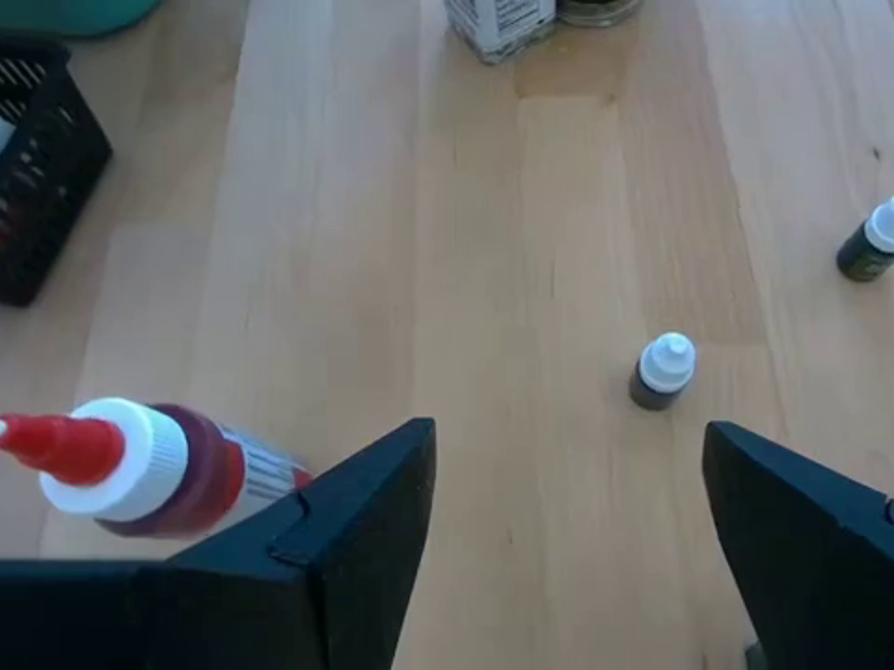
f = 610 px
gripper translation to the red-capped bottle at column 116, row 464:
left by 9.9 centimeters, then down by 1.7 centimeters, then forward by 2.0 centimeters
